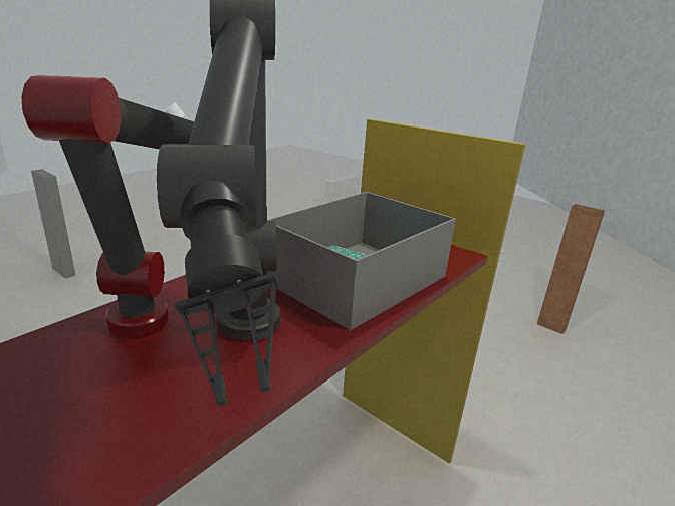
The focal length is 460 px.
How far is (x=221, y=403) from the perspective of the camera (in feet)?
1.327

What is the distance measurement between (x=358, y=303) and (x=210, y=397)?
14.53 inches

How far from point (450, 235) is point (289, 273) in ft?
1.446

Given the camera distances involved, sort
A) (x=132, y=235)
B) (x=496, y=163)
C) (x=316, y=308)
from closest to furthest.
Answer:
(x=132, y=235) → (x=316, y=308) → (x=496, y=163)

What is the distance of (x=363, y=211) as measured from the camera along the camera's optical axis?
1.410 meters

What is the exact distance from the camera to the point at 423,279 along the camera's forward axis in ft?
3.921

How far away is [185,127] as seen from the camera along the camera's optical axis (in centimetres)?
92.7

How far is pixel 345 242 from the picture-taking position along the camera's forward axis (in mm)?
1393

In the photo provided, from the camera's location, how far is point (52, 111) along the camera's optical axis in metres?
0.637

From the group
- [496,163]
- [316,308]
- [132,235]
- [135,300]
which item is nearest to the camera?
[132,235]

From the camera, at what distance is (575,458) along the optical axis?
1.940 meters

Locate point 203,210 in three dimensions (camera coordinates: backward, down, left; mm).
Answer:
(-515, -49, 154)

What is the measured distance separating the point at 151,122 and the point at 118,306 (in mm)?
412

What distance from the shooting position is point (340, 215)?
133.2cm

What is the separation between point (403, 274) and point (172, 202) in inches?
26.91

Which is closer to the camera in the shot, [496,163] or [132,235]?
[132,235]

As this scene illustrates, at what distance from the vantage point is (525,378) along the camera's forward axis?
238.1 centimetres

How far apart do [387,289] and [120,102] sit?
2.211 feet

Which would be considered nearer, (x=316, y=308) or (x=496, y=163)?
(x=316, y=308)

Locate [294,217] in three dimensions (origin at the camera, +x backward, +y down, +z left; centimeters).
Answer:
(-119.3, -9.3, 11.3)

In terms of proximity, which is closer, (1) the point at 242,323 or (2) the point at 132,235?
(2) the point at 132,235

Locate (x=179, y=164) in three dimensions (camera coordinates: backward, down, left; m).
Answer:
(-0.533, -0.106, 0.189)

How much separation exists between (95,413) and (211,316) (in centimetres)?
44.0
